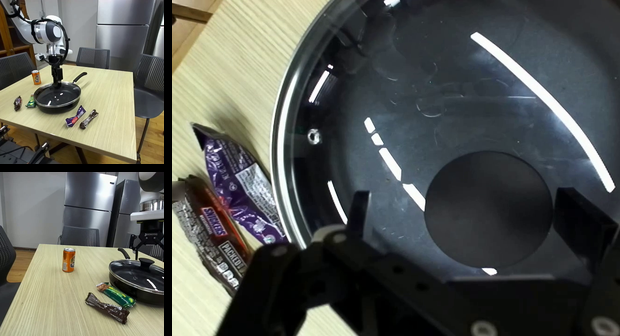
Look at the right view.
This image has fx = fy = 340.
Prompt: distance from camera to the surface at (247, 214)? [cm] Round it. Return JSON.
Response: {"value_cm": 29}

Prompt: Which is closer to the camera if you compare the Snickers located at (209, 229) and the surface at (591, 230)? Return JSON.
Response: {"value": "surface at (591, 230)"}

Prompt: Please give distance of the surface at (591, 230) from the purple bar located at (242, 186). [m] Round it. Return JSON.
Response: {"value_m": 0.26}

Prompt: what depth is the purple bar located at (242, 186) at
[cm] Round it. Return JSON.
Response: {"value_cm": 29}

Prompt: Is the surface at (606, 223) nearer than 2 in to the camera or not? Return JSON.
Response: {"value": false}

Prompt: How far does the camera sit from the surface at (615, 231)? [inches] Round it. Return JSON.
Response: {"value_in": 5}

